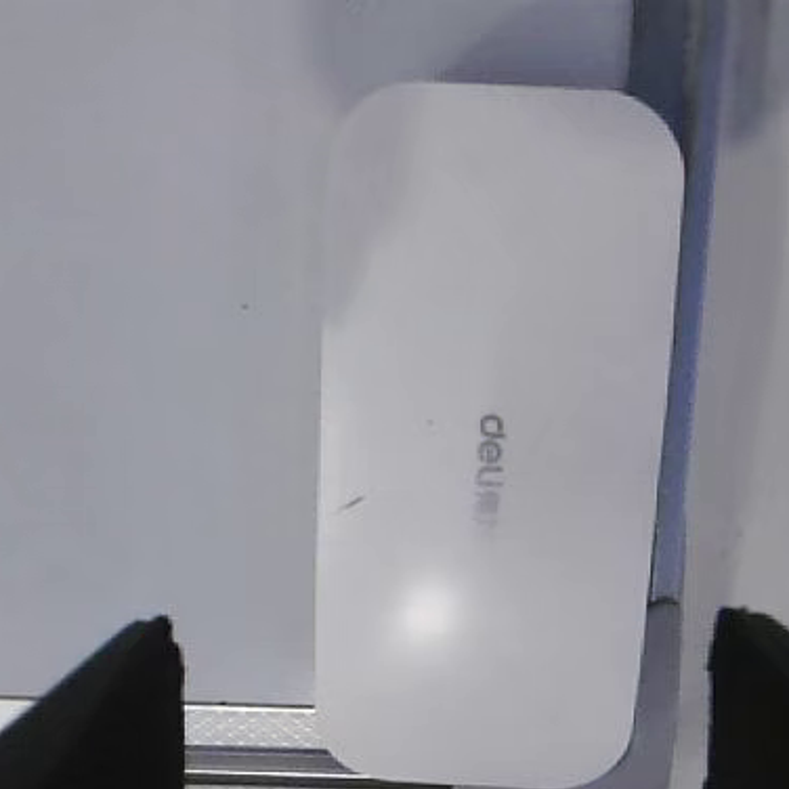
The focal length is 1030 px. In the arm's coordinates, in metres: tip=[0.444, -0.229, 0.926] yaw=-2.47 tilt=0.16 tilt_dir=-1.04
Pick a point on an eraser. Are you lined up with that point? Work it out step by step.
Eraser: at (494, 431)
Where the gripper would land: (426, 513)
Error right in the picture ≈ 0.012 m
Error up in the picture ≈ 0.015 m
Picture right, in the arm's axes = (cos(yaw), sin(yaw)) = (cos(-2.47), sin(-2.47)) = (-0.783, -0.622)
Picture up, in the arm's axes = (-sin(yaw), cos(yaw)) = (0.622, -0.783)
Move = error right · picture right + error up · picture up = 0.012 · (-0.783, -0.622) + 0.015 · (0.622, -0.783) = (0.000, -0.019) m
Target = tip + move = (0.444, -0.229) + (0.000, -0.019) = (0.444, -0.248) m
Distance to move = √(0.000² + (-0.019)²) = 0.019 m
Lined up (within 0.02 m)? 0.019 < 0.02, so yes
